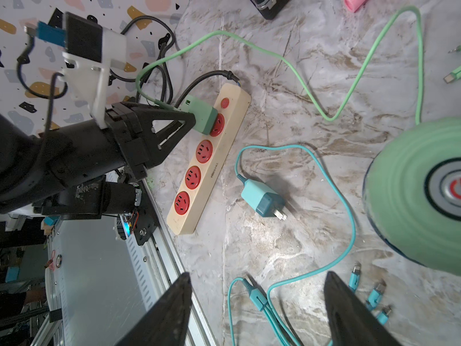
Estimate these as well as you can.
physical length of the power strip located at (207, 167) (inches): 9.8
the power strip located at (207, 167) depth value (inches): 12.1
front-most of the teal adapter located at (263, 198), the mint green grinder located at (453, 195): mint green grinder
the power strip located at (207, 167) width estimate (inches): 1.9
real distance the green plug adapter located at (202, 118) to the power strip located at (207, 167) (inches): 2.8
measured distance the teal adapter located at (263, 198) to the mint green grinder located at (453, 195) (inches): 6.5
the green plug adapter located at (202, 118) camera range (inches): 11.5
